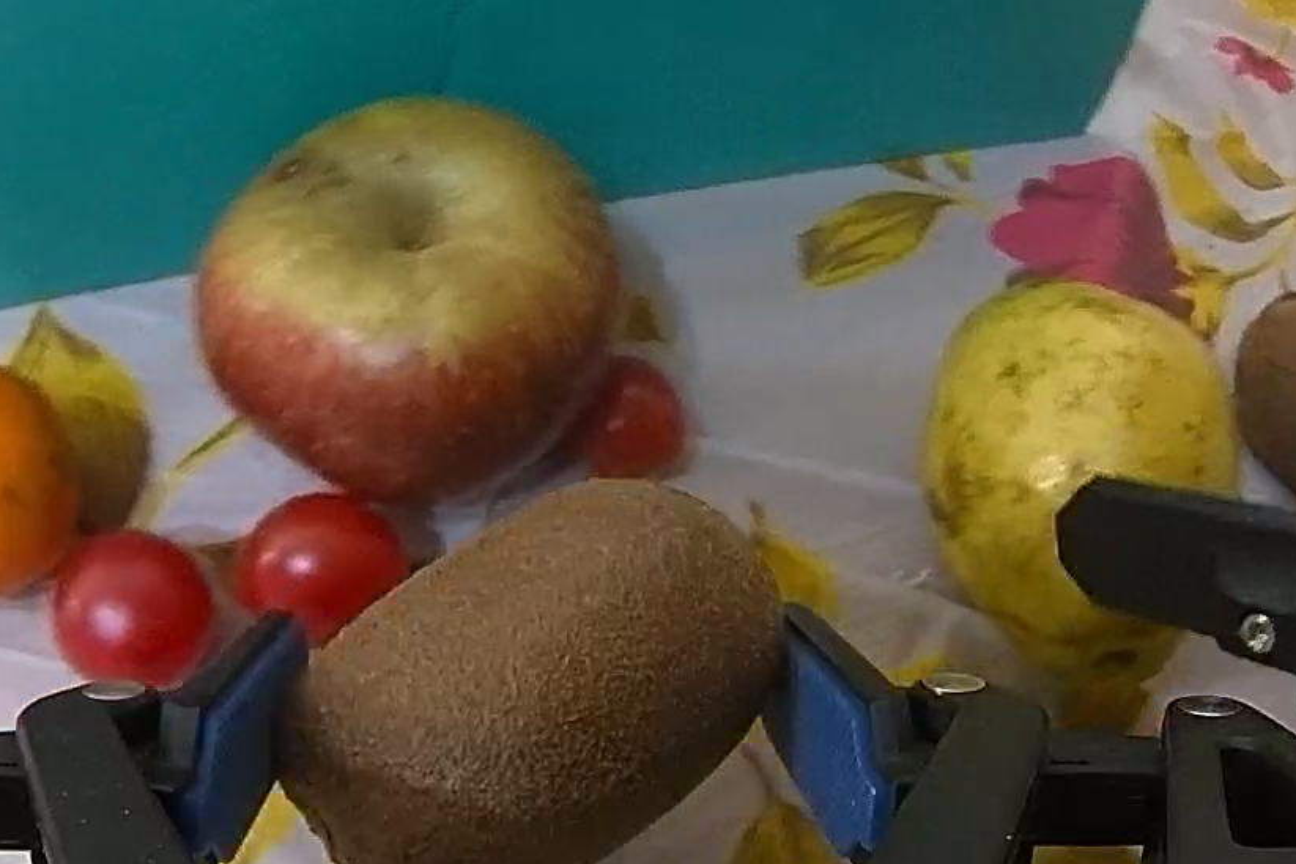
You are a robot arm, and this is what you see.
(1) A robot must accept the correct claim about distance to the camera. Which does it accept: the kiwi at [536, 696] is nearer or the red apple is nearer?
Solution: The kiwi is nearer
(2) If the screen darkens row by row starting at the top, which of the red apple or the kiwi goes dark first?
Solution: The red apple
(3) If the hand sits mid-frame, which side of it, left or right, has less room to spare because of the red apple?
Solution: Left
